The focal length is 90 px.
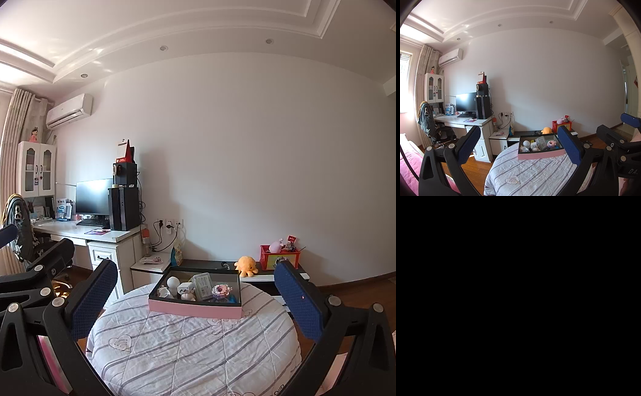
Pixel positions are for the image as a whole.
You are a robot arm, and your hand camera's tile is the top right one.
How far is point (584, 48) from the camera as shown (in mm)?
1557

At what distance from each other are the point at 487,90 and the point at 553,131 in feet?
4.580

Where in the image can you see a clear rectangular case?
[542, 142]

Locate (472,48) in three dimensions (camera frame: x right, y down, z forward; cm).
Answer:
(-110.7, -120.4, 178.5)

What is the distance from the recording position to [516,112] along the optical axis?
1.711m

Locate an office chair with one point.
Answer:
(430,125)

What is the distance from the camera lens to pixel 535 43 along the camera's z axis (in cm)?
166.2

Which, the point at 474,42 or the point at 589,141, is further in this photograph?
the point at 474,42

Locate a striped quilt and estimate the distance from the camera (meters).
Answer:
(528, 173), 0.340 meters

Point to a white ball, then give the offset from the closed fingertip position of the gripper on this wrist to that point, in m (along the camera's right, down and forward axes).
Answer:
(526, 143), offset (0.052, 0.252, 0.427)

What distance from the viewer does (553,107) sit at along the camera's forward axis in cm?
165.1

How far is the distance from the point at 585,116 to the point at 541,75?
128.4 cm

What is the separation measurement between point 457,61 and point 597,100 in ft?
11.422

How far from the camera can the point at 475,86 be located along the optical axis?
1.778m

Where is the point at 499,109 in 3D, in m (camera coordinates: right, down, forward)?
(-0.366, 0.200, 1.736)

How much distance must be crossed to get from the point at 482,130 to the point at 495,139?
283 mm

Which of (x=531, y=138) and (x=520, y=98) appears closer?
(x=531, y=138)

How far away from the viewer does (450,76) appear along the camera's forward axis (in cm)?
185.4

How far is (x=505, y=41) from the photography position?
5.614 feet

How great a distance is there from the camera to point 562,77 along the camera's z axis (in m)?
1.629

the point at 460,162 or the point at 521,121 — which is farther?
the point at 521,121

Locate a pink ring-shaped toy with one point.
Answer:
(551,143)

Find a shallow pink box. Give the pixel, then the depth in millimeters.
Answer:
(540, 155), 457 millimeters
